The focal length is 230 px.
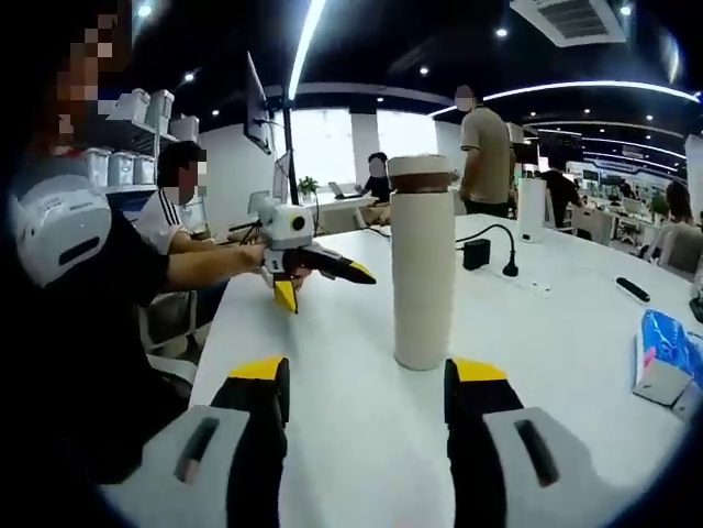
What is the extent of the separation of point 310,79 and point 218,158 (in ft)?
7.264

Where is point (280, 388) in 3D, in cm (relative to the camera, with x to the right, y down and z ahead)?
(-3.7, 5.8, 8.4)

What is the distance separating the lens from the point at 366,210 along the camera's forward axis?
2572 mm

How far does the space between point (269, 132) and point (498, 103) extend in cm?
528.1

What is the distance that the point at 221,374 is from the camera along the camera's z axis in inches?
8.99

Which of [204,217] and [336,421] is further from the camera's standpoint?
[204,217]

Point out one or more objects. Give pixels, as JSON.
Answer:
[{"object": "blue-and-white tissue pack", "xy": [662, 355]}]

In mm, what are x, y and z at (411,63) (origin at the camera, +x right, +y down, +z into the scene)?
(734, -3035, 2689)

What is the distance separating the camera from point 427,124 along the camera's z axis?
487.8cm

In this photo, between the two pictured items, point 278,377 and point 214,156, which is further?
point 214,156

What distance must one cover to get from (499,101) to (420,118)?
1.992m

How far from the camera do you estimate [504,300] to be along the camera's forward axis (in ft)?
1.161

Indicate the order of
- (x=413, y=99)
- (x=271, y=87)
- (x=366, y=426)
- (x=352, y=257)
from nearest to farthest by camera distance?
(x=366, y=426), (x=352, y=257), (x=271, y=87), (x=413, y=99)

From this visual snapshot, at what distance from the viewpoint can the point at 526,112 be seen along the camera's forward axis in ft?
12.285

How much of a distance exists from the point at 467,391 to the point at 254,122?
91.2 cm

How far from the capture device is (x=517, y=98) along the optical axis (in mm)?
3221

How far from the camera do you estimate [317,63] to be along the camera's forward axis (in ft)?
8.393

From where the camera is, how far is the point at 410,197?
7.25 inches
